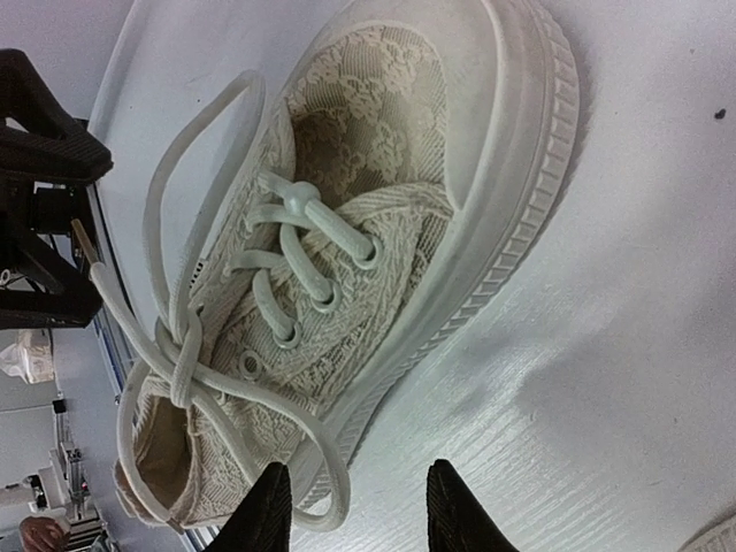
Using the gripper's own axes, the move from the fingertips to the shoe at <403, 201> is 0.8 cm to the right, 6.3 cm up and 2.7 cm forward.
